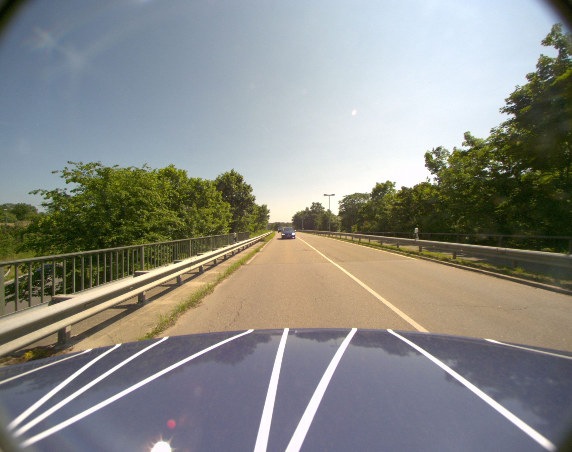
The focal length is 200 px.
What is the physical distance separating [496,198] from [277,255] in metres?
11.7

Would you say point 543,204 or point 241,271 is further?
point 543,204

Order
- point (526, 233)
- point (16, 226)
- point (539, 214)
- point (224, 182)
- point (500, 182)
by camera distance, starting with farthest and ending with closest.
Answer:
point (16, 226) → point (224, 182) → point (500, 182) → point (526, 233) → point (539, 214)

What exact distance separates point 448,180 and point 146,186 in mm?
18647

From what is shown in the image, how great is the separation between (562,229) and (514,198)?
3856mm

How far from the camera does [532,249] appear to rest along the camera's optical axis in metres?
9.60

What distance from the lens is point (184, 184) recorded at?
52.7 ft

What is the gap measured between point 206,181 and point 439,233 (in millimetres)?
18006

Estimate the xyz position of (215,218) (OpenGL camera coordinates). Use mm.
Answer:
(-5620, 748, -15774)

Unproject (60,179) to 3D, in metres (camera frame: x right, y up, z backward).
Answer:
(-10.26, 2.21, -9.08)

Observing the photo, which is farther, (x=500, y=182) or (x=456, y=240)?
(x=456, y=240)

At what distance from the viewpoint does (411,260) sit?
929cm

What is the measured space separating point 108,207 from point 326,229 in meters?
46.5

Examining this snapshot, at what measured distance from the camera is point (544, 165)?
8456 millimetres

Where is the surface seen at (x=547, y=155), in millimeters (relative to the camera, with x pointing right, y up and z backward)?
(10381, 2874, -8001)

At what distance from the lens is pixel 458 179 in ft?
43.1

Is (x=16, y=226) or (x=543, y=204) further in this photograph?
(x=16, y=226)

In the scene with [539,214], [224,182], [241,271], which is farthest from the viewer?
[224,182]

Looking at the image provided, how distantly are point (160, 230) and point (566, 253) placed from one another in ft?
64.7

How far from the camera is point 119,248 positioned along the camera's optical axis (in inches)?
426

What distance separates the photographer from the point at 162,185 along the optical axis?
12.9 m

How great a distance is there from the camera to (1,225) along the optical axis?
42.5 metres

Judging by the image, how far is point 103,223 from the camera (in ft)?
34.7
